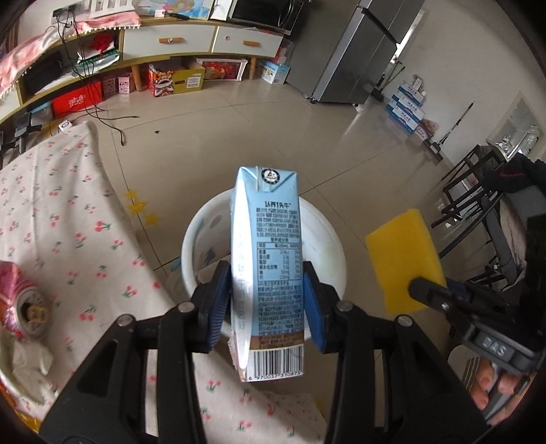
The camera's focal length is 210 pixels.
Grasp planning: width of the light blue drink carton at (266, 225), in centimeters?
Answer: 3.5 cm
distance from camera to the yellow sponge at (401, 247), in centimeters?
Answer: 14.7 cm
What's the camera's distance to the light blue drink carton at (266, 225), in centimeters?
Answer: 10.7 cm
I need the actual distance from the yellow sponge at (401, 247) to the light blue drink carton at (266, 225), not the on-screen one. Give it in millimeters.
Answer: 123 mm
